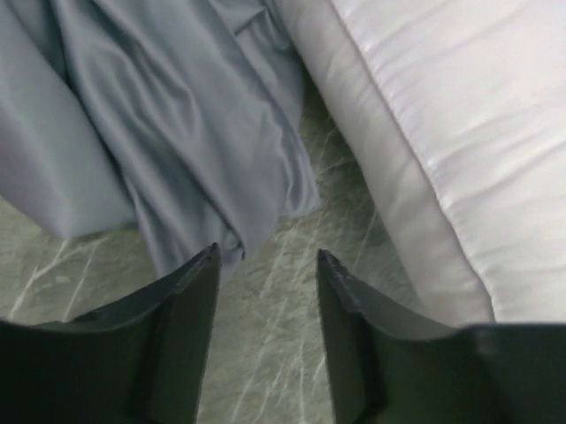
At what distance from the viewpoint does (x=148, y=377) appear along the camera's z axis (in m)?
0.072

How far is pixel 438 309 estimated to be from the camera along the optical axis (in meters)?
0.247

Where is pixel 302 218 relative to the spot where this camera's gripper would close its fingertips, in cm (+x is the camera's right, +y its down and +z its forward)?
(2.8, -1.3, 21.4)

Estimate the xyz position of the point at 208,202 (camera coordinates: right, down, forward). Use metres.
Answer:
(-0.051, -0.008, 0.241)

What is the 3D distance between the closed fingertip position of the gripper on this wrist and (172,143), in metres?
0.111

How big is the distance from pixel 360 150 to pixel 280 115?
0.235 feet

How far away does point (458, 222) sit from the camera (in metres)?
0.229

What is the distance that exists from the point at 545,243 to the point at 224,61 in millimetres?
259

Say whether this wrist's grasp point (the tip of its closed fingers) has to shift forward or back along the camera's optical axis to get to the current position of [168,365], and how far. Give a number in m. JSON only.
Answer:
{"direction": "back", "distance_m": 0.066}

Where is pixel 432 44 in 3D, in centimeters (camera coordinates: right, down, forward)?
(9.4, -10.5, 21.2)

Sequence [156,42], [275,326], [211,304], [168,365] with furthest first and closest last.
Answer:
[275,326]
[156,42]
[211,304]
[168,365]

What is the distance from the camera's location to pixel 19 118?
0.181 meters

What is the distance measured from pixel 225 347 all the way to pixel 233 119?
20.2 centimetres

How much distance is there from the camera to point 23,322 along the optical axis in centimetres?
23.2

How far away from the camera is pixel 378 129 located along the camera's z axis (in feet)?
0.760

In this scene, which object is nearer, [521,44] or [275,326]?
[521,44]

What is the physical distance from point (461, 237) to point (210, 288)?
17.8 centimetres

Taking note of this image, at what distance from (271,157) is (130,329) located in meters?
0.222

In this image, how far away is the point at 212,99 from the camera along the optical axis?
0.247 m

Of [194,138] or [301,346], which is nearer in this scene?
[194,138]

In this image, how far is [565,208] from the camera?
0.240 metres

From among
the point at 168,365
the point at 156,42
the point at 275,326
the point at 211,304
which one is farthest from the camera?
the point at 275,326

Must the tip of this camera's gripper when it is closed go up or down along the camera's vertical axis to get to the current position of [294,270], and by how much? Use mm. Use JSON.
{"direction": "down", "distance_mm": 41}

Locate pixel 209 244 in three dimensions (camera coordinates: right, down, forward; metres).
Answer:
(-0.051, 0.021, 0.243)

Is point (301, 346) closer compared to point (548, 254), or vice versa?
point (548, 254)

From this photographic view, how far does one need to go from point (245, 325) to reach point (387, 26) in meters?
0.269

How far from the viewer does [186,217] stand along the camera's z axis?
22.8 centimetres
